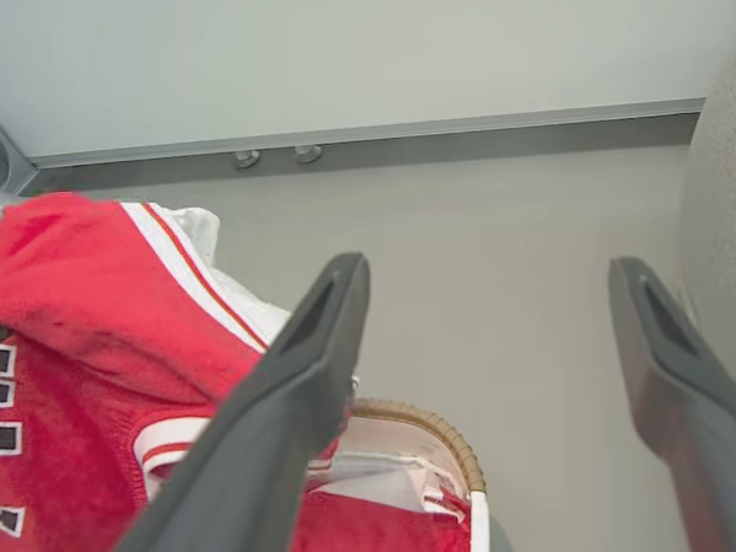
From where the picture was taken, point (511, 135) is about 78 cm away.
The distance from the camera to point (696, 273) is 39 cm.
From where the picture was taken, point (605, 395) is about 51 cm away.
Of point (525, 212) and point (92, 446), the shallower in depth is point (92, 446).
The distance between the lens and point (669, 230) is 61 cm.
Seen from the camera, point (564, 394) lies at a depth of 53 cm.
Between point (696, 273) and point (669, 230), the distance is 25 cm.
